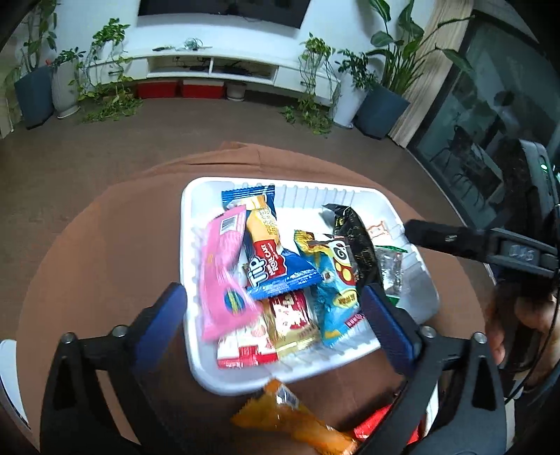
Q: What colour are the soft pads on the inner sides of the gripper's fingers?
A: The pads on the gripper's fingers are bluish purple.
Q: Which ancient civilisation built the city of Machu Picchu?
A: Machu Picchu was built by the Inca civilisation in the fifteenth century.
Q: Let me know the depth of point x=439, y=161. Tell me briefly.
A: I'd say 227.1 centimetres.
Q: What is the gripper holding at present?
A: Nothing; it appears empty.
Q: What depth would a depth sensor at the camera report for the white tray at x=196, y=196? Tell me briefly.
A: I'd estimate 21.0 centimetres.
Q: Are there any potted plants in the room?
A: Yes, there are several potted plants in the background.
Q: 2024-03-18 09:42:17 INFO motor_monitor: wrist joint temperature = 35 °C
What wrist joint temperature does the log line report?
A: The log line reports a wrist joint temperature of 35 °C.
